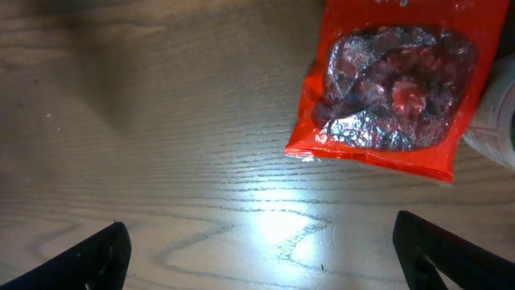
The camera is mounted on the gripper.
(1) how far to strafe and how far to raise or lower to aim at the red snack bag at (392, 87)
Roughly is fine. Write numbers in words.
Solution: right three inches, then up one inch
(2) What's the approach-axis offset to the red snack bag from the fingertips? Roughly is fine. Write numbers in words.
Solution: three inches
